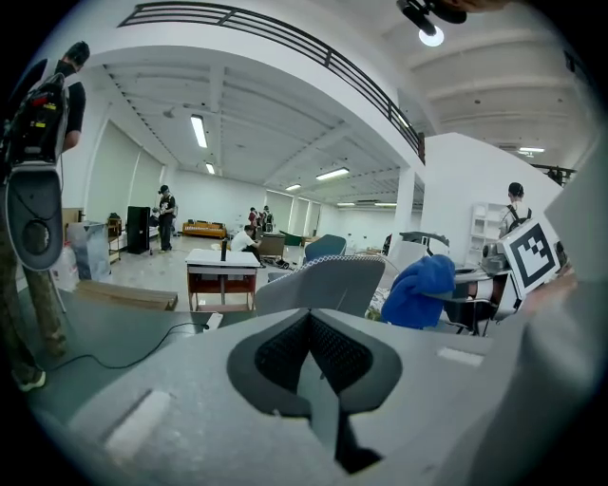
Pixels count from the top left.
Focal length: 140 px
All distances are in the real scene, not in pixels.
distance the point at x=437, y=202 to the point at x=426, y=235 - 179 centimetres
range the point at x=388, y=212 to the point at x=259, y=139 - 483 centimetres
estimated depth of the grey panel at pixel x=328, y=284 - 34 centimetres
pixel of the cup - no cup visible
